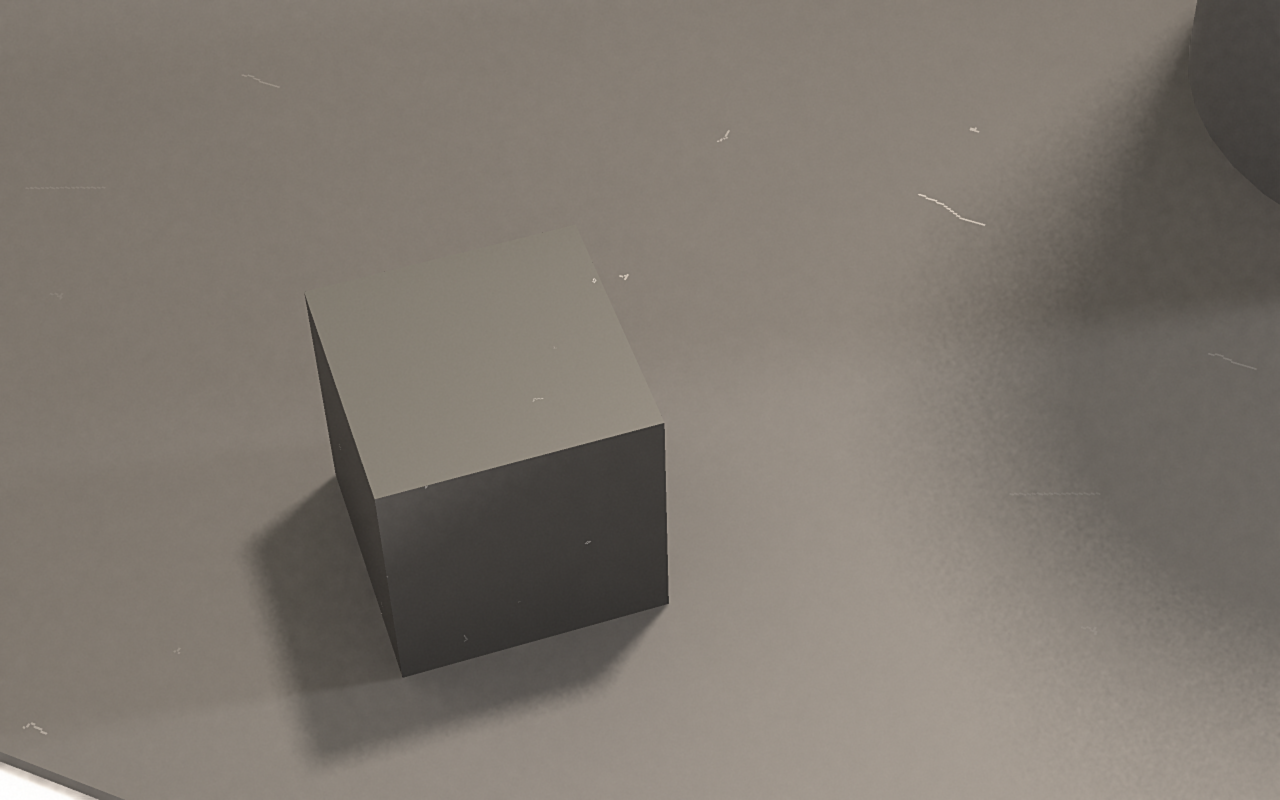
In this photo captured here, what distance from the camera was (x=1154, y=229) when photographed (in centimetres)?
41.4

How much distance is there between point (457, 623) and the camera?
0.354 metres

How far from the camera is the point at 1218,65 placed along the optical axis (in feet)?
1.373

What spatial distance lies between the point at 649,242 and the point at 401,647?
91mm

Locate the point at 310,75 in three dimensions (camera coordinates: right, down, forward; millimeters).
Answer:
(-56, -55, 443)

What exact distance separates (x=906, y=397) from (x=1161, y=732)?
0.224 ft

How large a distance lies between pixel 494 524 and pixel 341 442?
0.030 m

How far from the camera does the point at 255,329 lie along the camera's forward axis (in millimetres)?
403

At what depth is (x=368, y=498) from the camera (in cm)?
33.8

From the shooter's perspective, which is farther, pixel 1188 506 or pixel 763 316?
pixel 763 316

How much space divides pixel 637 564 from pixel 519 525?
0.022 m

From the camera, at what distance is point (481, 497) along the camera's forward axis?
336 millimetres

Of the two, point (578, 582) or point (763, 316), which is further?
point (763, 316)

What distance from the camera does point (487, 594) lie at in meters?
0.351

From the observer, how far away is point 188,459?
1.267ft

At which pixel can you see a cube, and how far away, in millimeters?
[493, 448], 335 millimeters

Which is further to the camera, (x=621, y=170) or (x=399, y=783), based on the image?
(x=621, y=170)

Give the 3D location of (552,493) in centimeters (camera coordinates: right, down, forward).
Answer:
(-1.1, 1.2, 34.0)
